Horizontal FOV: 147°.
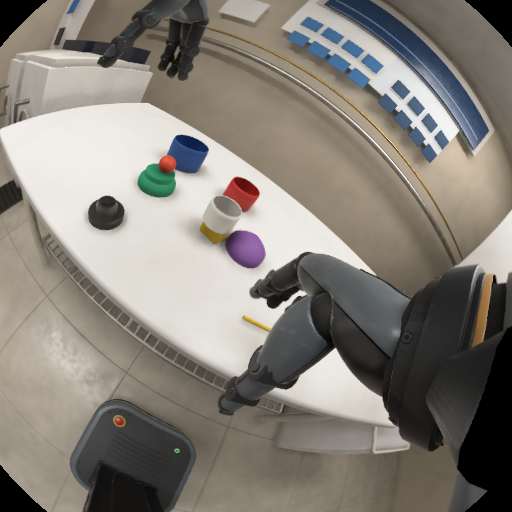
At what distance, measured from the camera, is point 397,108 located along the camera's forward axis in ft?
3.525

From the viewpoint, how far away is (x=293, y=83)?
4.254 feet

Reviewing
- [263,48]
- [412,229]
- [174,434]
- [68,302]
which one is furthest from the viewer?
[412,229]

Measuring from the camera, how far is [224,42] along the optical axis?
1128 mm

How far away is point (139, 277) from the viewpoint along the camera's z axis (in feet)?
0.931

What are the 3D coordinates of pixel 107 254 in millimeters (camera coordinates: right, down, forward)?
(-247, -2, 267)

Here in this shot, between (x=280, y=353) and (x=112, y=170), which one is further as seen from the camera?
(x=112, y=170)

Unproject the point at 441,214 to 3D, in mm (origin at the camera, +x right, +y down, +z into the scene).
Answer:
(1877, -420, 1362)

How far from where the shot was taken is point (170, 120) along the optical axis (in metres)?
0.759

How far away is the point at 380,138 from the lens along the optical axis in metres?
1.354

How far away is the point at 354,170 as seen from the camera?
5.292ft

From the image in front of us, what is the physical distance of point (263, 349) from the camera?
0.317ft

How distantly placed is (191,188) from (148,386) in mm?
918

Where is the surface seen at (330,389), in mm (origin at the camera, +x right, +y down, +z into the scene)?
(165, 296, 351)

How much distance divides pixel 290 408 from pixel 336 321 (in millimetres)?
1306

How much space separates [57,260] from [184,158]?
788mm

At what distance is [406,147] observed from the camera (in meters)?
1.299

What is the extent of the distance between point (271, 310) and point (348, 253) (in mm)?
682

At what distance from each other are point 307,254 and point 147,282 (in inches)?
10.41

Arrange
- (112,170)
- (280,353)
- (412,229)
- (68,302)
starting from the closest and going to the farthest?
1. (280,353)
2. (112,170)
3. (68,302)
4. (412,229)

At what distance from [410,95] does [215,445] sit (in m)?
2.859

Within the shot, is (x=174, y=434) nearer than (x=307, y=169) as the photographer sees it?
Yes

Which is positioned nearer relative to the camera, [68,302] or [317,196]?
[68,302]
